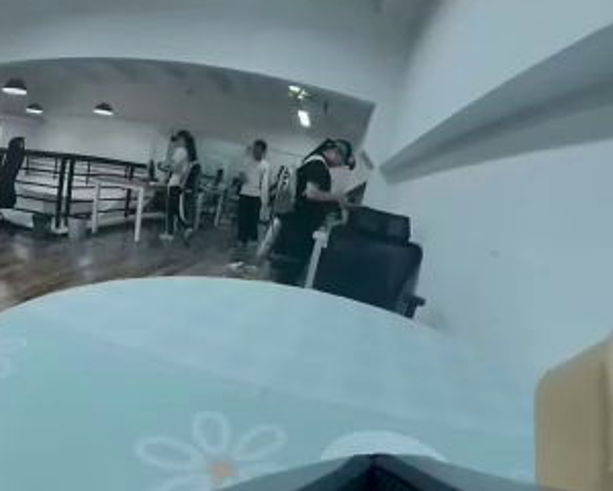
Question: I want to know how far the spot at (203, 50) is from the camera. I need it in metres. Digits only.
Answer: 3.16

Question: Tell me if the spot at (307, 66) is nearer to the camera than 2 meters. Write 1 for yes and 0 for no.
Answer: 0

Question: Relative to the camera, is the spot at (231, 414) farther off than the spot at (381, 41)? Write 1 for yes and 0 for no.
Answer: 0

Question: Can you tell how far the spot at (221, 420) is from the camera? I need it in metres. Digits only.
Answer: 0.30

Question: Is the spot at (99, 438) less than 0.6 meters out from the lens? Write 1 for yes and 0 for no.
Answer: 1

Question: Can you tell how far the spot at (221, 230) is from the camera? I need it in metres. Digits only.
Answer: 5.30

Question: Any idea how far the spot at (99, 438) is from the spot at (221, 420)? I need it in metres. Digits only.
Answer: 0.13

